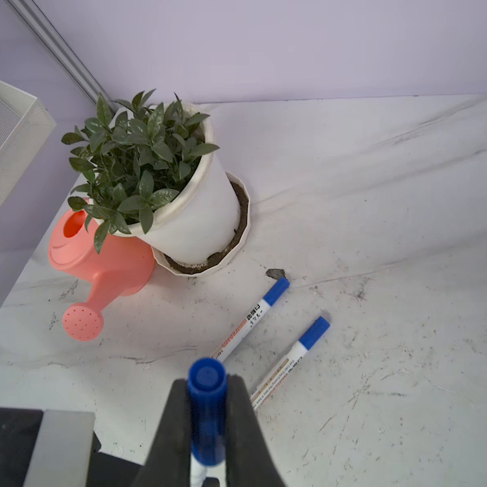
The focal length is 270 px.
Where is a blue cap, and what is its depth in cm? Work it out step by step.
Location: (206, 372)
Opposite edges: (207, 358), (207, 466)
Span in pixels = 466 - 358 = 108 px
True span ≈ 3.5 cm
Distance = focal length × true span / span in pixels = 270 × 3.5 / 108 = 8.8 cm
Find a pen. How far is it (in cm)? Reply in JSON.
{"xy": [265, 303], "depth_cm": 31.5}
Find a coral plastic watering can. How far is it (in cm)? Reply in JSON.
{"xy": [117, 269], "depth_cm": 36.6}
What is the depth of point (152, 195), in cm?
23.6
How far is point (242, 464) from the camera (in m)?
0.061
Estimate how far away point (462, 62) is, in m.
0.303
